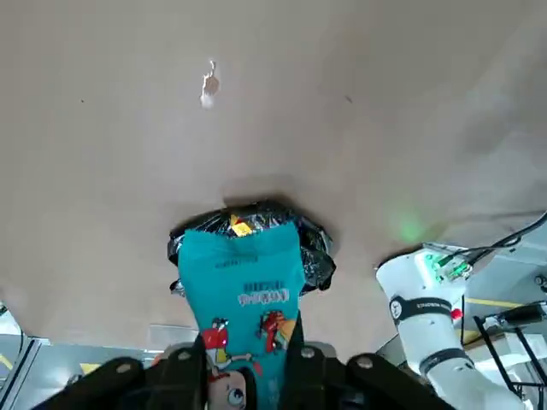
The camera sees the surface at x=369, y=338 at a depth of 110.8 cm.
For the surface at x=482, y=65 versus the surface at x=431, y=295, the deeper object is the surface at x=431, y=295.
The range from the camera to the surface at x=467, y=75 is 47.2 cm.
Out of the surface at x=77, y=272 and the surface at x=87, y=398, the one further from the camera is the surface at x=77, y=272.
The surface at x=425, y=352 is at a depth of 62.9 cm.
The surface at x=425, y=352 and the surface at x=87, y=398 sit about 67.7 cm from each other.
